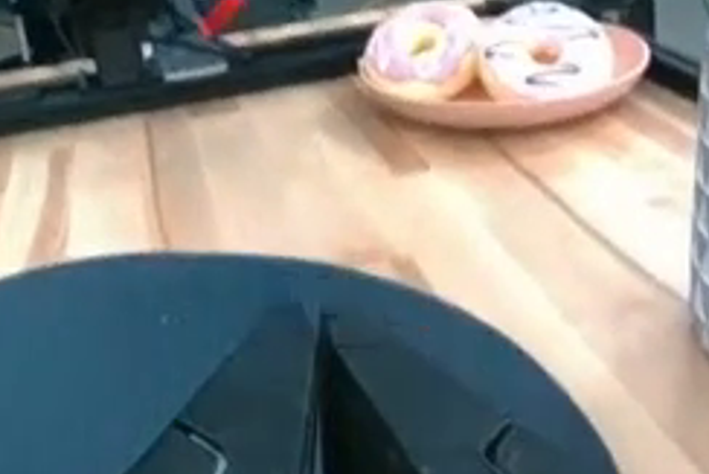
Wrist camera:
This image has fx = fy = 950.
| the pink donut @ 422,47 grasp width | 7.6 centimeters |
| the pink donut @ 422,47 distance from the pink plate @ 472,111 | 8.3 centimeters |
